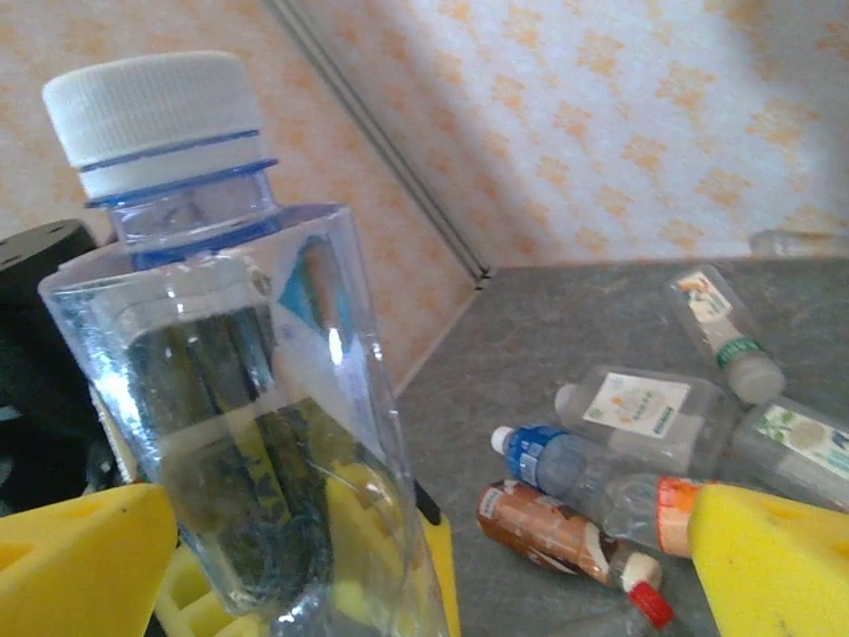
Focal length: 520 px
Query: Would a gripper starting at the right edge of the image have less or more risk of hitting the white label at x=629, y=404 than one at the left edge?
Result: More.
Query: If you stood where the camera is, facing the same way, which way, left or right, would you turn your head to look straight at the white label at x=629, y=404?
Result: Right.
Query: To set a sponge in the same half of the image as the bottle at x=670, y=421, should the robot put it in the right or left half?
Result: Right.
